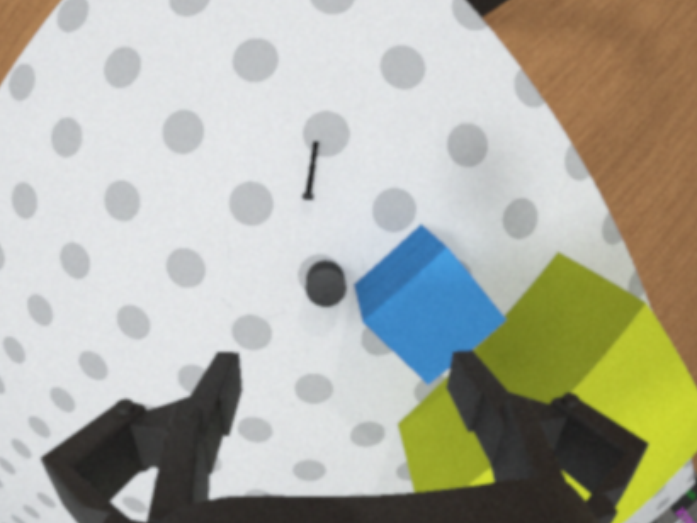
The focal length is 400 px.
How far does the hand need to go straight ahead to be even with the box at (583, 359)?
3.1 centimetres
How far does the hand need to go straight ahead to be even with the cube at (425, 304)?
5.6 centimetres
How far does the hand need to go straight ahead to be even with the cap?
9.1 centimetres
